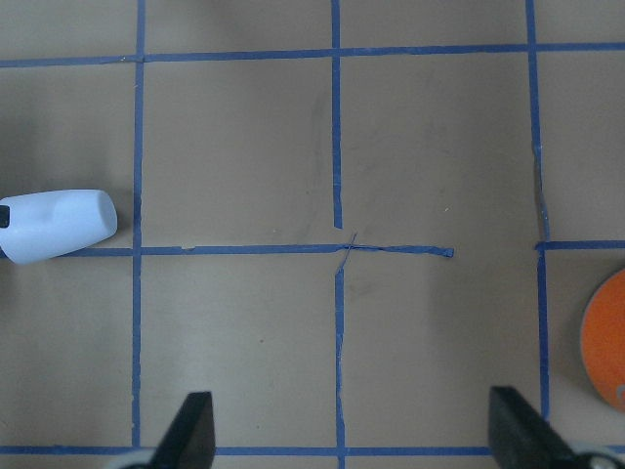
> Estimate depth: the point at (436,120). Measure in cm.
Depth: 54.4 centimeters.
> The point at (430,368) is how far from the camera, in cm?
Close to 53.2 centimeters.
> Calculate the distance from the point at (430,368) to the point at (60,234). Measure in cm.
About 44.3 centimeters.
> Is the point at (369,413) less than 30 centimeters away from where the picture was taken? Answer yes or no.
No
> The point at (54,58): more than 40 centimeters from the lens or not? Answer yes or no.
Yes
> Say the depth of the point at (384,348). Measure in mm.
That's 535 millimeters.
